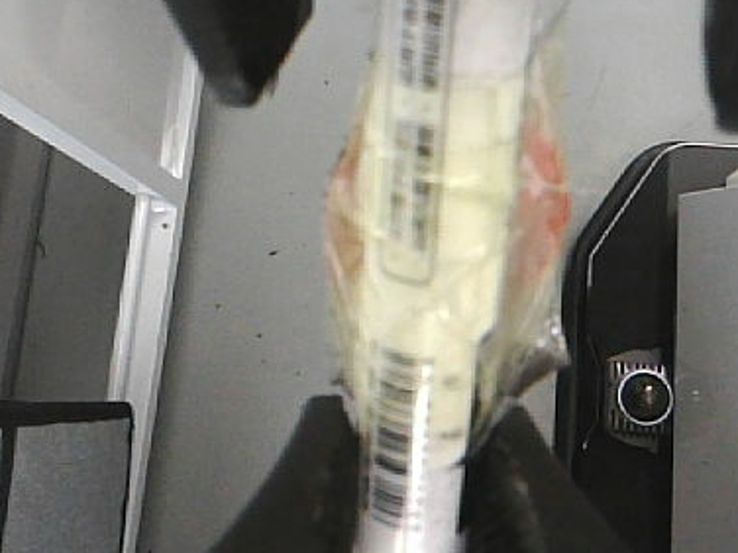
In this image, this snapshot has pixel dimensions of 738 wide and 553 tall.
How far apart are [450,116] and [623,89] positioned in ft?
3.39

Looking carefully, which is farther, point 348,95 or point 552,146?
point 348,95

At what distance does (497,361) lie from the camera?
0.346 ft

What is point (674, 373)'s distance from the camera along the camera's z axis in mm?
846

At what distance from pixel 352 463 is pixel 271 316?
97.2cm

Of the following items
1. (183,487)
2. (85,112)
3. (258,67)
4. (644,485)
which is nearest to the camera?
(258,67)

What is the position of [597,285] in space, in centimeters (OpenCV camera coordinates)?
(22.0, 0.9, 92.6)

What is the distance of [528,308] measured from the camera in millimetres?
109

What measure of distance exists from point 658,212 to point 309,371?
1.319 feet

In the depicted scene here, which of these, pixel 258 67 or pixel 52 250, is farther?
pixel 52 250

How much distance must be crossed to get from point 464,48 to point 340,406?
0.04 m

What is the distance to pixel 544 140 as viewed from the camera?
3.85 inches

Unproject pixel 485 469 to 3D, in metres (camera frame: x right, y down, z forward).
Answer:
(0.012, 0.020, 0.101)

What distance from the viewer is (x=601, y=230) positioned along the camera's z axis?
0.95 meters

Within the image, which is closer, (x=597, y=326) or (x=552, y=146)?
(x=552, y=146)

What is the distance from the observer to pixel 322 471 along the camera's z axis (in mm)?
95

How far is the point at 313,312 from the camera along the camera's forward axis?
106.1 centimetres

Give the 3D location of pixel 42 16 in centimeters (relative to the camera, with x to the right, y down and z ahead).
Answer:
(-16.1, -12.9, 48.0)

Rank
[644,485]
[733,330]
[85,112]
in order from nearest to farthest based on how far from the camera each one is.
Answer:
[85,112] → [733,330] → [644,485]

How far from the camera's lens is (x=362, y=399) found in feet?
0.35

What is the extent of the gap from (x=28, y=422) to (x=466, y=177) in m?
0.44

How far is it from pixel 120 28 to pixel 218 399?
1.817ft

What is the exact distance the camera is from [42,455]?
503mm
